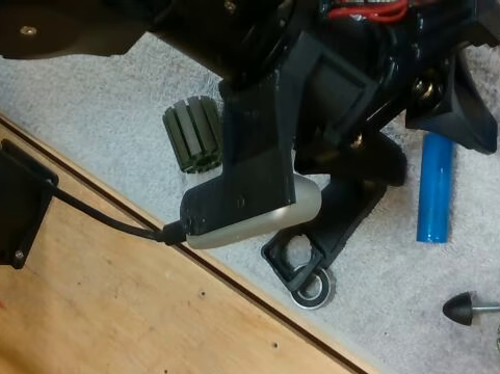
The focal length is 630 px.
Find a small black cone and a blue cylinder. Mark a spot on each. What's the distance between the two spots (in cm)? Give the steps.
Small black cone: pixel (458, 309), depth ≈ 36.7 cm
Blue cylinder: pixel (435, 199), depth ≈ 37.5 cm
Gap in the image plane ≈ 6.5 cm
Depth gap = 37.5 - 36.7 = 0.8 cm
Total distance = √(gap in the image plane² + depth gap²) = √(6.5² + 0.8²) = 6.5 cm
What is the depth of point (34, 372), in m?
0.559
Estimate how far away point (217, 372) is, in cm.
46.3
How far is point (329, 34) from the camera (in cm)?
26.7
